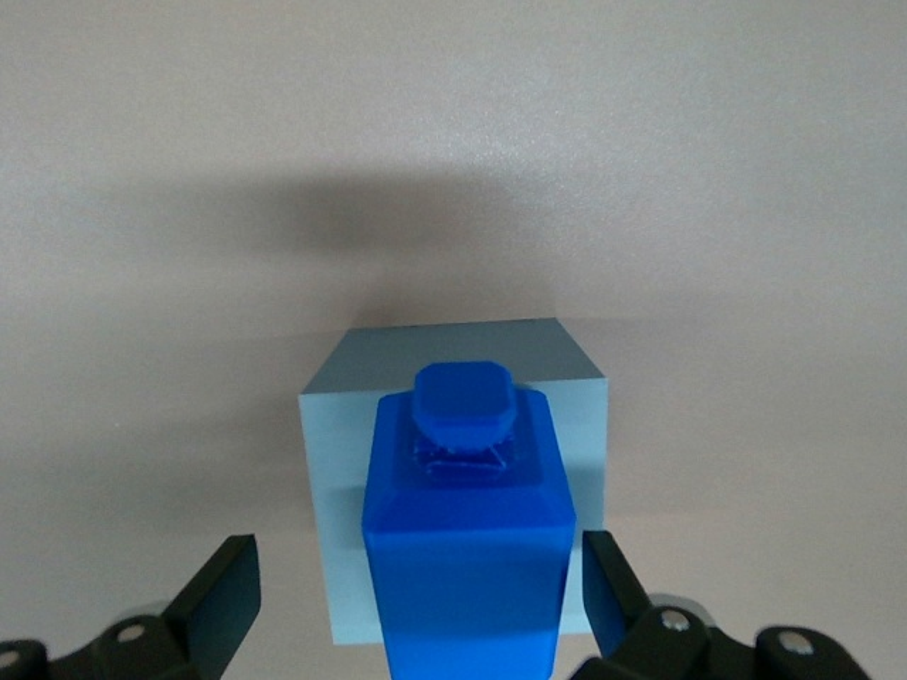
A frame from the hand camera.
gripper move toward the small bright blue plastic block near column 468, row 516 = right: 12mm / up: 21mm / back: 37mm
